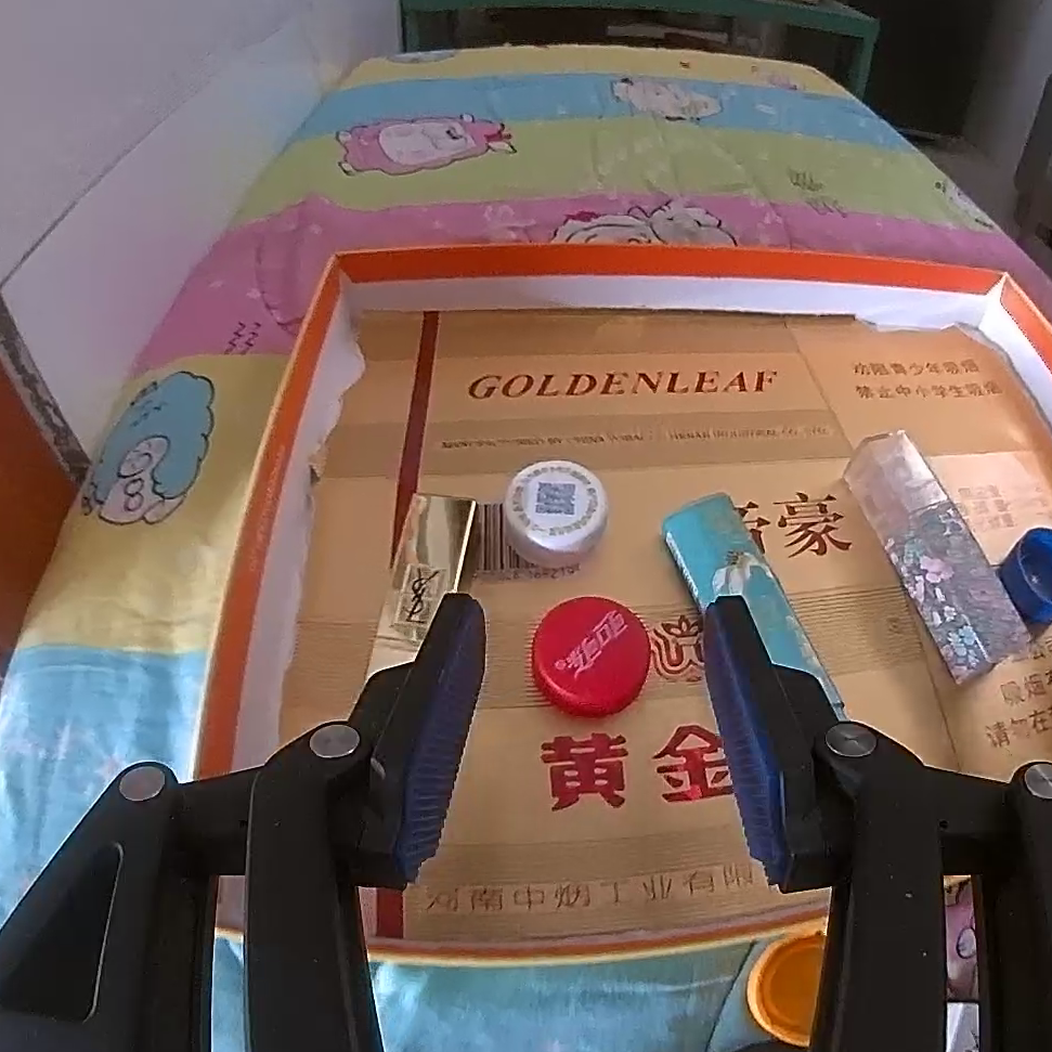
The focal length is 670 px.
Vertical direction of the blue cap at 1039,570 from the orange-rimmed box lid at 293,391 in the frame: down
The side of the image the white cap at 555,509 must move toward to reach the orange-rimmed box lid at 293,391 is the left.
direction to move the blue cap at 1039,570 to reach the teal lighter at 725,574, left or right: left
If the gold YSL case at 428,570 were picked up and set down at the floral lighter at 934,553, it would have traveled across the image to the right.
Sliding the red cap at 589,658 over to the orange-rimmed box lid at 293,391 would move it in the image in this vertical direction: up.
